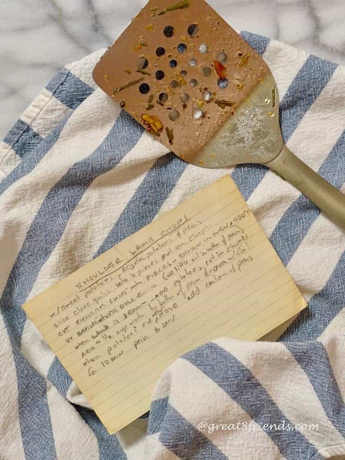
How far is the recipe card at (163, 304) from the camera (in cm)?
39.4
